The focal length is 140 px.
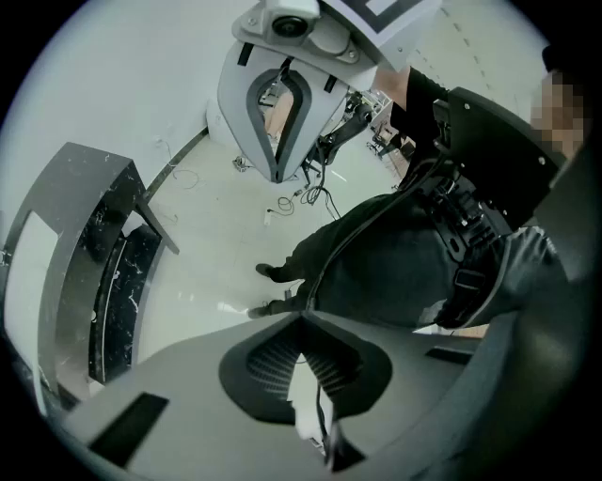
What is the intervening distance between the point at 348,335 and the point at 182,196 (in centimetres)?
189.3

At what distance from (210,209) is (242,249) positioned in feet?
1.88

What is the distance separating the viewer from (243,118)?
8.8 centimetres

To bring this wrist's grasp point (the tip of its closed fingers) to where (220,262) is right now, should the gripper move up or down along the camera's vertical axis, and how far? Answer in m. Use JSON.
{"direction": "down", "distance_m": 0.160}

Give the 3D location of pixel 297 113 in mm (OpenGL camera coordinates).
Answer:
(-3, 109, -96)

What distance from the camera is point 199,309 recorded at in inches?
41.00

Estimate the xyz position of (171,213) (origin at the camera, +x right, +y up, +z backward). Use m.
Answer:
(-1.369, 0.286, -1.175)

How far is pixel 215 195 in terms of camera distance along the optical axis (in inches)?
56.94

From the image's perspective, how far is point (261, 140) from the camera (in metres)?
0.10

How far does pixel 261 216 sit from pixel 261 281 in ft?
2.42

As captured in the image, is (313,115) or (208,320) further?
(208,320)

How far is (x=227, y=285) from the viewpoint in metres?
1.22

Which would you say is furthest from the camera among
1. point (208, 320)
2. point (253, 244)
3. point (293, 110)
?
point (253, 244)

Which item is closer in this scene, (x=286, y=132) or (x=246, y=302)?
(x=286, y=132)

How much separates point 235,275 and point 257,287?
0.24m

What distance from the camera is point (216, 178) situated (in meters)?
1.52

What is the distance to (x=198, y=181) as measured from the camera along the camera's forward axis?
1.40 m

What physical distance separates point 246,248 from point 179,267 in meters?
0.69

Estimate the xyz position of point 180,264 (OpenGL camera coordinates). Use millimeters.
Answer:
(-1137, -223, -1083)

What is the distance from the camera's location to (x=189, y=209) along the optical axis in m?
1.27

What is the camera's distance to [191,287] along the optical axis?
1.07 metres

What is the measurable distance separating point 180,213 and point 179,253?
433 mm

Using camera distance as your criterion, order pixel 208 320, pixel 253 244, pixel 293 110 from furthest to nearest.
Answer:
pixel 253 244 > pixel 208 320 > pixel 293 110

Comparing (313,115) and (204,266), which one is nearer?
(313,115)

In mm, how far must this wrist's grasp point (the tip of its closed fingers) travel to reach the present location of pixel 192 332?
1491

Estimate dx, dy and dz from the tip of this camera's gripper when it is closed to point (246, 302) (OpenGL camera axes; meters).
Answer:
(-0.531, -0.544, -1.135)
